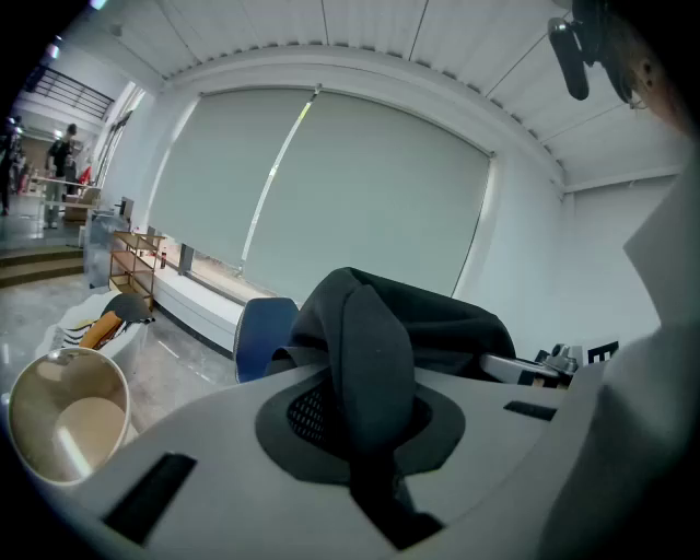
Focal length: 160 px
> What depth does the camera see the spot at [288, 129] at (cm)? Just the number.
106.9
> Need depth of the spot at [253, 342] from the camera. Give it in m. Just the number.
0.640
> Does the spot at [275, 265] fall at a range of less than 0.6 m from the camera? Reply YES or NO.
NO
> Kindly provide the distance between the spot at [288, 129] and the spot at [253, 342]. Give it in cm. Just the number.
161.5
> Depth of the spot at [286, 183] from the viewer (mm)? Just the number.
1134
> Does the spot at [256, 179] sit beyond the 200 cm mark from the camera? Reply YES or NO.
NO
